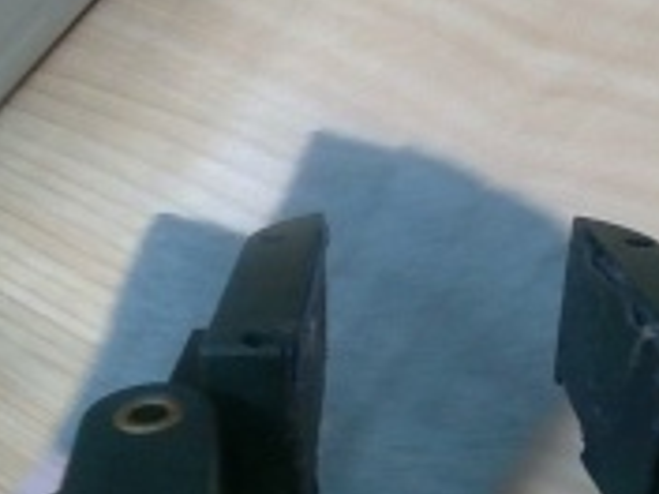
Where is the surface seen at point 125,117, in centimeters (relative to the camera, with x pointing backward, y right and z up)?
(-24.2, -6.0, 3.8)

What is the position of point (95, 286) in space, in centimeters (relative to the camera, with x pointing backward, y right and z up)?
(-21.6, -6.1, -1.0)

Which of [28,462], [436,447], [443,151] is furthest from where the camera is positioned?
[443,151]

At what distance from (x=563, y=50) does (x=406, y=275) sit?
88mm

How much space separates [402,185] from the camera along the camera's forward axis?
0.20m

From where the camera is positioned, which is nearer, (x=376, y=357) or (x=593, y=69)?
(x=376, y=357)

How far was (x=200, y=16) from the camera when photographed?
258 mm

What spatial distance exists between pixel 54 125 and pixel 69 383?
8.3 cm

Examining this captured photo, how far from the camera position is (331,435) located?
0.17 metres

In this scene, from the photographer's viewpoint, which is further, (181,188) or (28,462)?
(181,188)

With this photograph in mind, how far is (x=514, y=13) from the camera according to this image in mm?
238

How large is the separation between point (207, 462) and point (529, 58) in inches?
7.47

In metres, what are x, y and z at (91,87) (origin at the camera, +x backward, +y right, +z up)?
(-0.250, -0.072, 0.048)

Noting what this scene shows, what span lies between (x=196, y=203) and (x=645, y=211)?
11.7 cm

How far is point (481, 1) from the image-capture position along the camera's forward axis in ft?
0.80

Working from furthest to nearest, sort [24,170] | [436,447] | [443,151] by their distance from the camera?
1. [24,170]
2. [443,151]
3. [436,447]

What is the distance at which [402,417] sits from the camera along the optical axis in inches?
6.82

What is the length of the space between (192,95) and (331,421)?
0.11m

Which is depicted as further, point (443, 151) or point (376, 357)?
point (443, 151)

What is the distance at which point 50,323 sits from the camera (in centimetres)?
21.2

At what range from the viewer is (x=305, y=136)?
0.748 ft

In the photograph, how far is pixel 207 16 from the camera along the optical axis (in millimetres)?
257

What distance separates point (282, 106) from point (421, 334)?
0.285 feet
